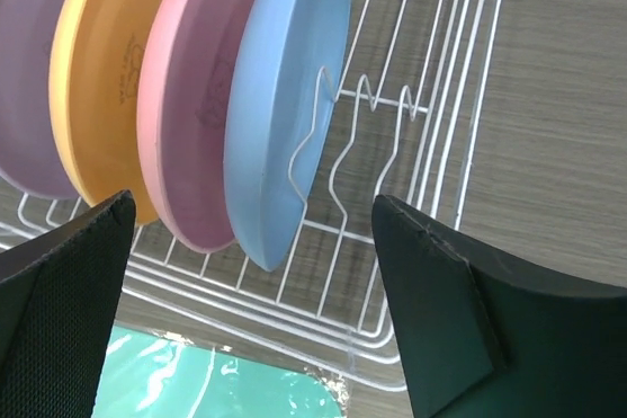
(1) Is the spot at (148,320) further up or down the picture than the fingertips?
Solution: The spot at (148,320) is further down in the picture.
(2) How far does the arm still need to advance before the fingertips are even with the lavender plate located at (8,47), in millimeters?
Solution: About 113 millimeters, forward only.
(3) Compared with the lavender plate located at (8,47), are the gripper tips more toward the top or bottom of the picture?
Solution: The gripper tips are nearer the bottom of the picture than the lavender plate located at (8,47).
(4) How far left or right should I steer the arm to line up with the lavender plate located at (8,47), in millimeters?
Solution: I'd say 135 millimeters left.
